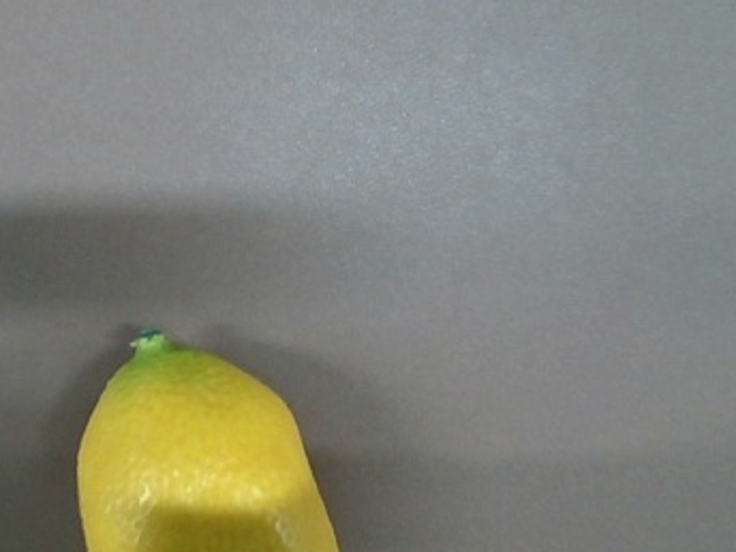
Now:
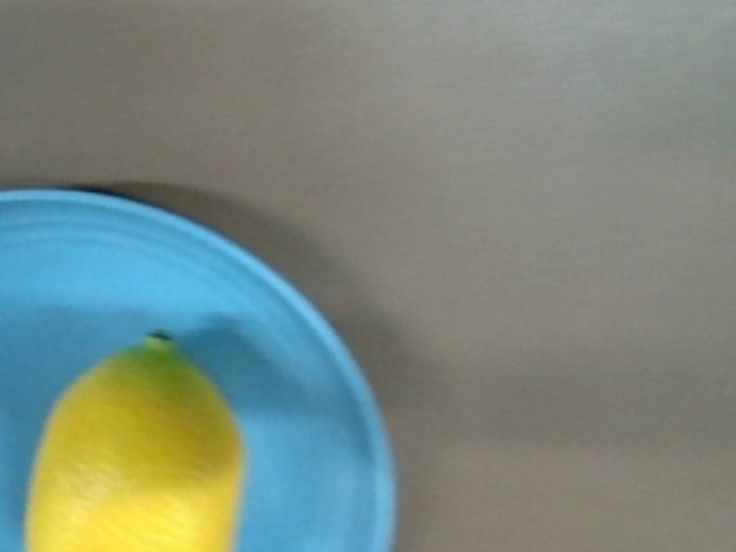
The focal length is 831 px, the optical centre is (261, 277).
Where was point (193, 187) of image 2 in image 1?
out of view
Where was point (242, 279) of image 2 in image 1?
out of view
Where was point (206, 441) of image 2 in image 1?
moved
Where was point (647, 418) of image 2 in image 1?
out of view
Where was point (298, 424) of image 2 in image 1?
out of view
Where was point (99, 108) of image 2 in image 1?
out of view
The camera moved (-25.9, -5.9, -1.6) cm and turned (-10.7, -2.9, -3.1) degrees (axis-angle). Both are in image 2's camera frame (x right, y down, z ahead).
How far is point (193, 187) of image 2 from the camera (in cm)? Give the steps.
In image 1: out of view, so can't triangulate
Depth by eye ≈ 24.9 cm
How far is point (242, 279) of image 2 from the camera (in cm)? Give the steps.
In image 1: out of view, so can't triangulate
Depth by eye ≈ 23.8 cm
